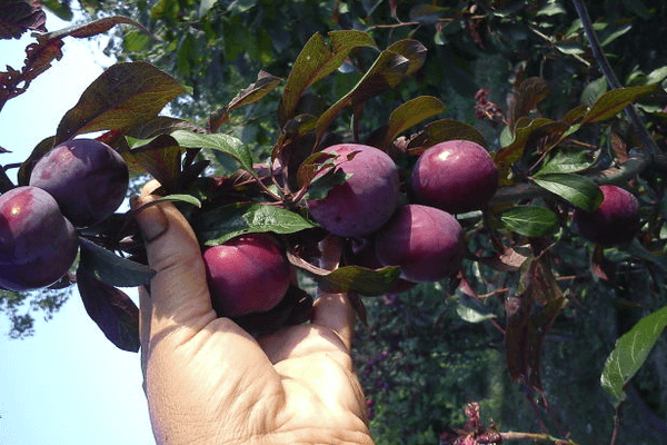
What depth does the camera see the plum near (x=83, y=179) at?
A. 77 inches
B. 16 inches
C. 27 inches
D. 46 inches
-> B
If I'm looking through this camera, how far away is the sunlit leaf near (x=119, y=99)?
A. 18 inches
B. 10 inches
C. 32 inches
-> A
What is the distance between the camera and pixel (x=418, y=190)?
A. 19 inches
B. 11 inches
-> A
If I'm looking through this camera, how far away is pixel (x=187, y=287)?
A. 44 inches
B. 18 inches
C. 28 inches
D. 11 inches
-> B
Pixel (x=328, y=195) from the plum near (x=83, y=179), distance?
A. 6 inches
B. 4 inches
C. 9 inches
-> B
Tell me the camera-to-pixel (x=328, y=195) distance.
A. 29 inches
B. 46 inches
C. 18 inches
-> C
